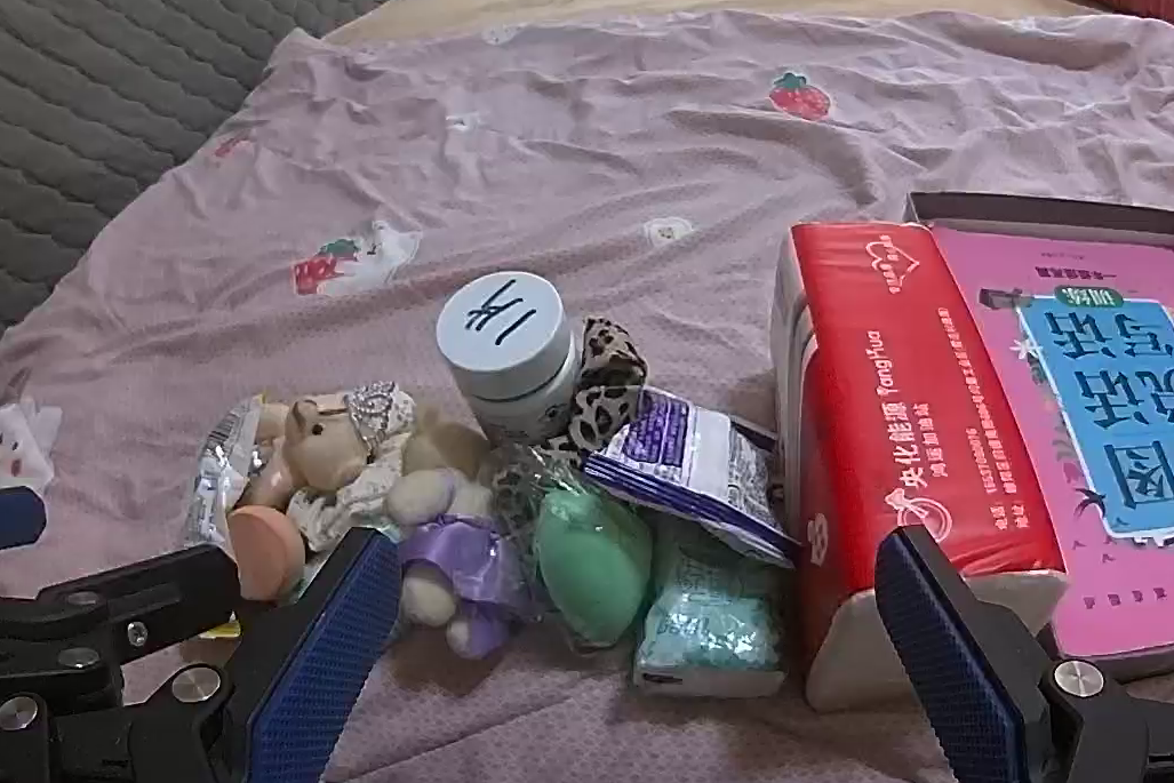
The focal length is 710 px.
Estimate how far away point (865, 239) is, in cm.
28.8
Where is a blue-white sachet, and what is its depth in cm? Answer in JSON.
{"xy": [691, 465], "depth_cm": 23.1}
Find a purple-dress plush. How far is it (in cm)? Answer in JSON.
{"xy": [448, 556], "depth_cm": 22.6}
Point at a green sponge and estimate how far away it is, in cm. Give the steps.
Location: (592, 556)
Edges: (537, 566), (651, 566)
Span in the image = 651 − 537 = 114 px
Actual span ≈ 3.9 cm
Distance = focal length × actual span / span in the image = 710 × 3.9 / 114 = 24.3 cm
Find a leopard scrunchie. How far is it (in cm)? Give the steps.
Location: (609, 385)
Edges: (514, 527), (629, 336)
Span in the image = √((629 − 514)² + (527 − 336)²) = 223 px
Actual span ≈ 8.6 cm
Distance = focal length × actual span / span in the image = 710 × 8.6 / 223 = 27.4 cm
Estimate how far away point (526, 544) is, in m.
0.254
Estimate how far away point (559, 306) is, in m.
0.256
